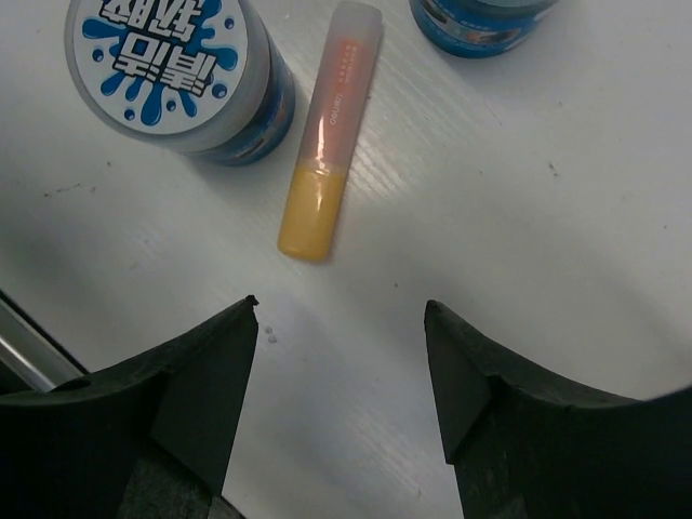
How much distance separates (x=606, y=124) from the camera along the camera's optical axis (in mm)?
199

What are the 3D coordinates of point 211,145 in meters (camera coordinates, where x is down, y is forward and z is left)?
(-0.040, 0.153, 0.052)

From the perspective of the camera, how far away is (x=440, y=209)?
0.673ft

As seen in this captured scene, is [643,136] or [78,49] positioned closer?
[78,49]

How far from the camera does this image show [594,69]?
197 millimetres

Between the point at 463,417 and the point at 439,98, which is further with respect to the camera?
the point at 439,98

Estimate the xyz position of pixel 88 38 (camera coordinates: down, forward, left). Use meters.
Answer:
(-0.071, 0.136, 0.087)

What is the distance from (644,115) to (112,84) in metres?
0.224

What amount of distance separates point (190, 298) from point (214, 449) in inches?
4.74

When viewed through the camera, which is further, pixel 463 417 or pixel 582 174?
pixel 582 174

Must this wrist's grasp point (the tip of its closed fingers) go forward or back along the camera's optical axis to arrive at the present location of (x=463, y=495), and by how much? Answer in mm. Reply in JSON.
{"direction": "back", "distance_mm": 54}

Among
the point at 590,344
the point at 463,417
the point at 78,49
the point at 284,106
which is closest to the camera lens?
the point at 463,417

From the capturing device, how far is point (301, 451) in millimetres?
220

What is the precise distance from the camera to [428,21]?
0.184 meters

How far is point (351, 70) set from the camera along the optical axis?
0.189 m

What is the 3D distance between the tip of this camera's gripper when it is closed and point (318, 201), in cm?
6.2

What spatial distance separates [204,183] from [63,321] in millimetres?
105

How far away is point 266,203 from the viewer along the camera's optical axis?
208 millimetres

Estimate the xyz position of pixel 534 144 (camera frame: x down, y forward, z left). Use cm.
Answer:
(-5.3, 20.1, -8.5)

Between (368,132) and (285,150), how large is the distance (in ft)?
0.133

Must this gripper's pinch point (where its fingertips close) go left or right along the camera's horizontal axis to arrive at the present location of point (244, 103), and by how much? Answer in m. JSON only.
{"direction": "left", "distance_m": 0.032}

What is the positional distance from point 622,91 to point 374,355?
0.173m

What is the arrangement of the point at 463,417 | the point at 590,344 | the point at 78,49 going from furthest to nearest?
1. the point at 590,344
2. the point at 78,49
3. the point at 463,417

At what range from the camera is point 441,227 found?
20.6cm

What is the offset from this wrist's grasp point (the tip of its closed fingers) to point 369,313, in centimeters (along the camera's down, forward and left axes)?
(0.9, 6.2, -1.3)

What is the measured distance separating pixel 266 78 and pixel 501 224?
12.5 cm

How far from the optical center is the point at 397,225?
207 mm
